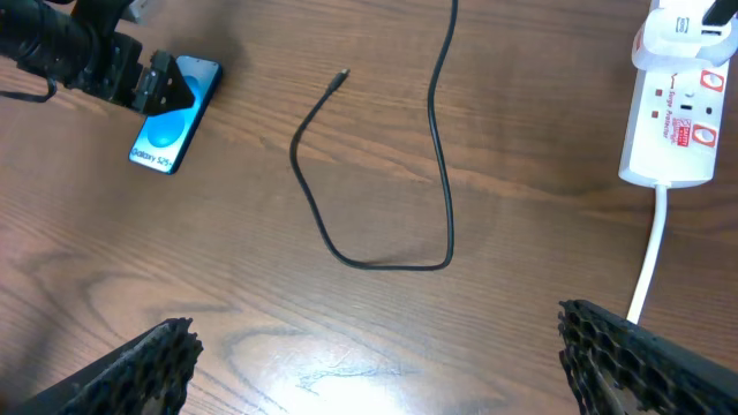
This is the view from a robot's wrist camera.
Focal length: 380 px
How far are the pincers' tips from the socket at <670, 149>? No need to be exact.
36 cm

